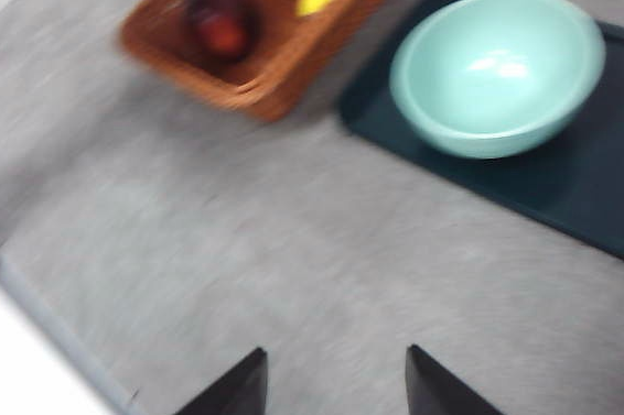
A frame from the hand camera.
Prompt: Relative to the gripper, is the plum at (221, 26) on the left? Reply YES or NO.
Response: YES.

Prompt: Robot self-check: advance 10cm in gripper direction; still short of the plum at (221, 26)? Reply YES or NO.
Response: YES.

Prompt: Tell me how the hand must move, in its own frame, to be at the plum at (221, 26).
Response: 9.7cm left / 9.1cm up / 36.1cm forward.

